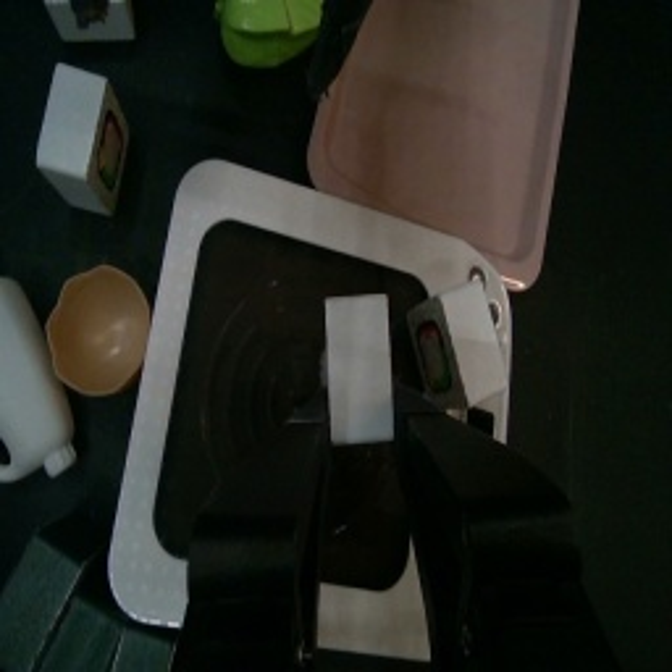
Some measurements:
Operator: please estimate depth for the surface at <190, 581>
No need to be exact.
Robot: The surface at <190, 581> sits about 3 in away.
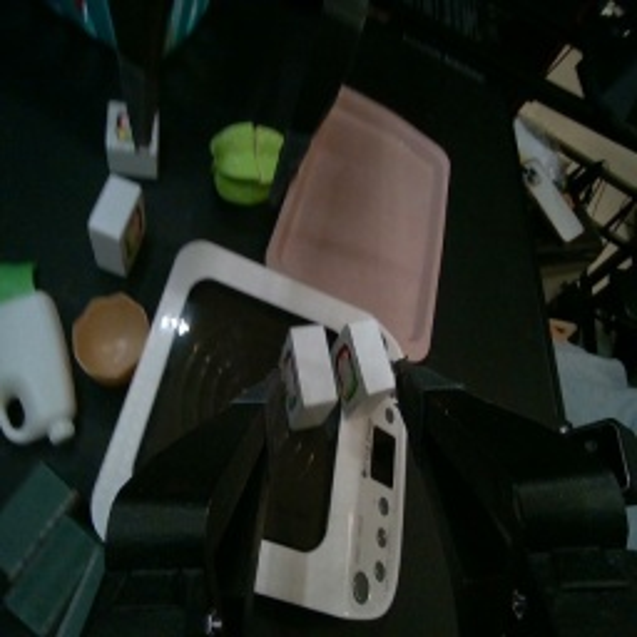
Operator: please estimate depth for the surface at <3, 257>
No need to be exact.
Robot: The surface at <3, 257> sits about 10 in away.
